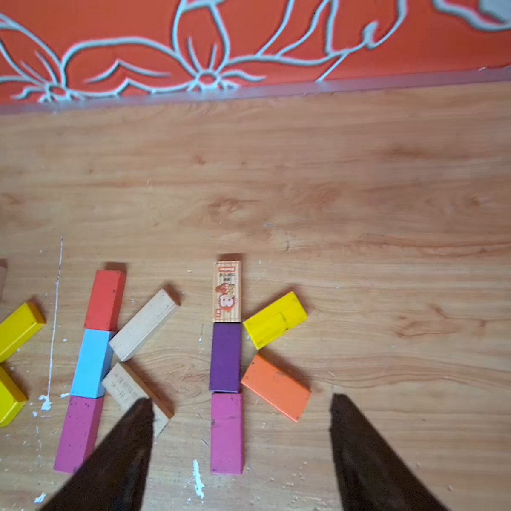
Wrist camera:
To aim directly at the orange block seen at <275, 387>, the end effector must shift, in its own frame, down.
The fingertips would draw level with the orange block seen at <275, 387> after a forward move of 12.7 centimeters.
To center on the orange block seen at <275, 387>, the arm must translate right.
